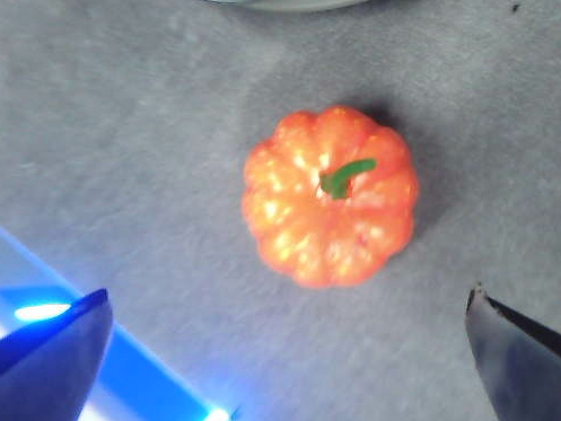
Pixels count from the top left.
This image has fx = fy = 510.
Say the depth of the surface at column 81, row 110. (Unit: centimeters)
29.9 cm
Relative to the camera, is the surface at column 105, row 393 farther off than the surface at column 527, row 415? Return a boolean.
True
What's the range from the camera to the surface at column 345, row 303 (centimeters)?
26.3 cm
